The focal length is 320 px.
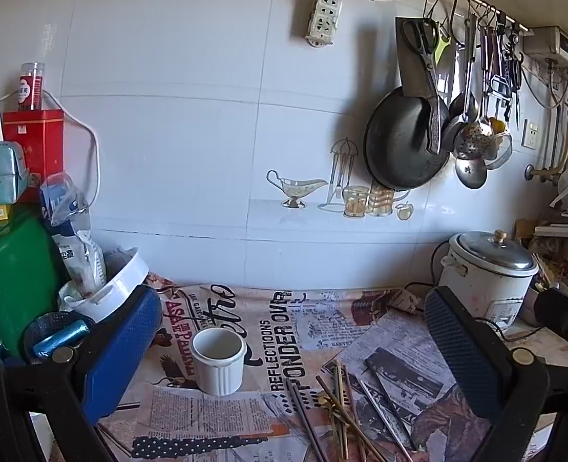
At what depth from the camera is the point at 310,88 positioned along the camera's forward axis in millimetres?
590

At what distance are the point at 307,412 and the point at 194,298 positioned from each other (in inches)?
14.29

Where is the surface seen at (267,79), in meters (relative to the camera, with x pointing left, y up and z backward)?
(0.034, 0.297, -0.569)

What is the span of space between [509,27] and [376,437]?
958mm

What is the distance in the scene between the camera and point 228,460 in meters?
0.359

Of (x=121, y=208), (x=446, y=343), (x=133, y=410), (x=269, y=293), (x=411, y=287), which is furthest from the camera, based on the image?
(x=411, y=287)

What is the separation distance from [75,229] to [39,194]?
0.131 metres

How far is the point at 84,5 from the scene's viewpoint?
0.431m

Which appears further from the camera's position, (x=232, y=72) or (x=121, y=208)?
(x=121, y=208)

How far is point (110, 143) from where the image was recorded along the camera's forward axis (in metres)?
0.559

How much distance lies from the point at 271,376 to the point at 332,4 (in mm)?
720

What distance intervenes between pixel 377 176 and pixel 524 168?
1.889ft

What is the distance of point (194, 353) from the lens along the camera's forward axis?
1.484 feet

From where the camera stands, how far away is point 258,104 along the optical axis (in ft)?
1.919

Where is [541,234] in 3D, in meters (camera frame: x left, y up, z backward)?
(-0.818, -0.035, -0.759)

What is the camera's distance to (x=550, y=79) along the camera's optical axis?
1.971 ft

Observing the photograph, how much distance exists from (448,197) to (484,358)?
78.1 cm

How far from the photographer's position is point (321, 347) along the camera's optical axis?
0.630 metres

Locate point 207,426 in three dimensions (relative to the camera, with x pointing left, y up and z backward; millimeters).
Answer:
(119, -307, -413)

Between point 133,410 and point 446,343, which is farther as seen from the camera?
point 133,410

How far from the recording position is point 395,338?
2.180ft

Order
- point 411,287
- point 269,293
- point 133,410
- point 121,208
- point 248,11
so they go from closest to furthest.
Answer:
point 133,410 → point 248,11 → point 121,208 → point 269,293 → point 411,287

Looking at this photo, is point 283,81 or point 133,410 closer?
point 133,410
